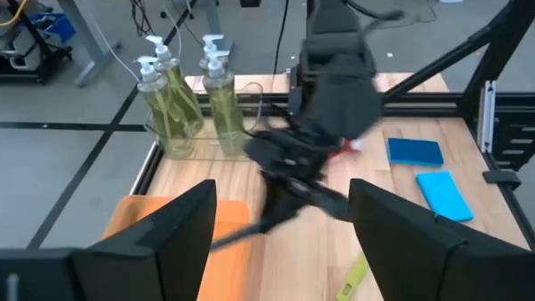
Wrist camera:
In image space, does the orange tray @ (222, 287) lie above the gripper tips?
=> no
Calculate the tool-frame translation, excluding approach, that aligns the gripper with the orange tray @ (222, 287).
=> left by 0.073 metres, down by 0.339 metres
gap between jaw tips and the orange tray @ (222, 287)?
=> approximately 0.444 metres
